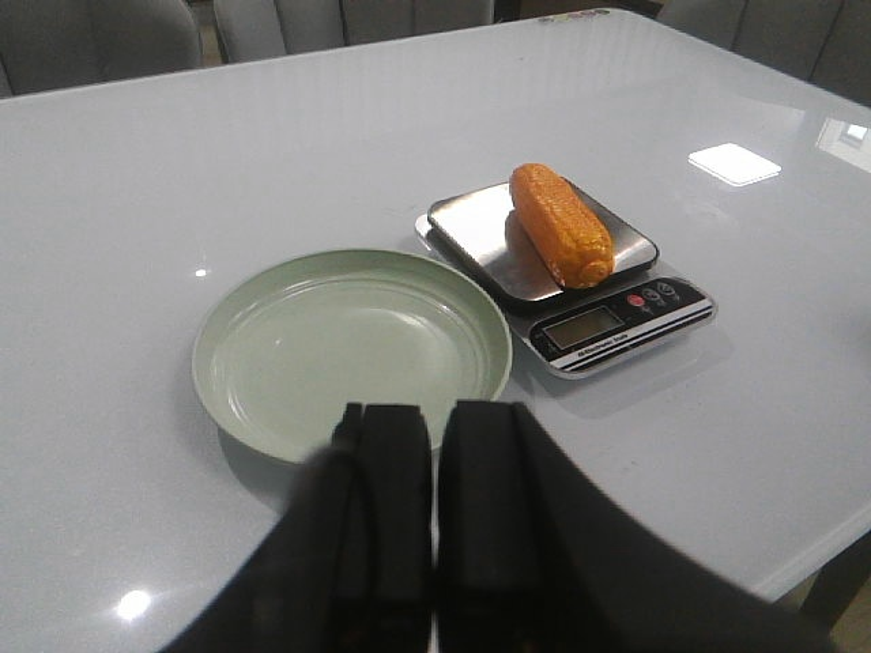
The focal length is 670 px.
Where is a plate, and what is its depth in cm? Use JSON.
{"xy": [331, 329], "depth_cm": 45.9}
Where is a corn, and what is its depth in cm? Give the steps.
Position in the image: (569, 238)
Endpoints: (532, 241), (588, 207)
Apparent size = √((588 − 532)² + (241 − 207)²) = 66 px
Actual size ≈ 4.4 cm
Distance from the camera = focal length × actual size / apparent size = 670 × 4.4 / 66 = 44.7 cm
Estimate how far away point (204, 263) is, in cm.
52.7
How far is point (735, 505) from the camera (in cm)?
37.3
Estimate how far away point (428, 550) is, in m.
0.081
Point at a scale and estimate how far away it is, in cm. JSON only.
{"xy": [581, 332], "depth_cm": 44.2}
